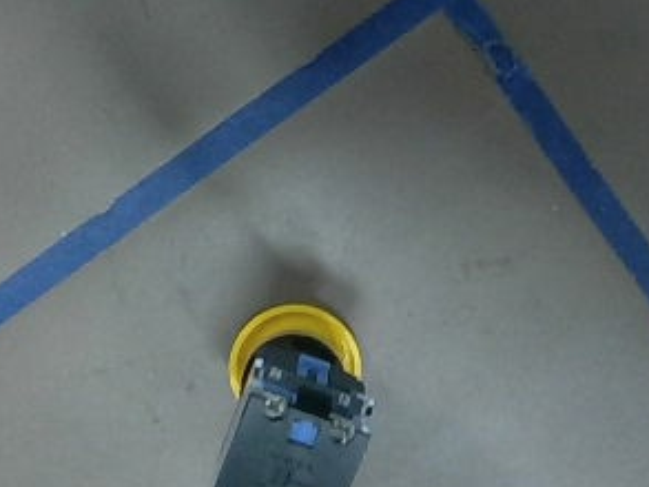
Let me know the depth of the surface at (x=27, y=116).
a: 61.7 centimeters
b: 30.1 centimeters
b
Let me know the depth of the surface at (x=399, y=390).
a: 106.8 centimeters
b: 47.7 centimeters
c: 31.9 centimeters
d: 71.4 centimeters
c
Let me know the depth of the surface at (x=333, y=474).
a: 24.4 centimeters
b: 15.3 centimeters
a
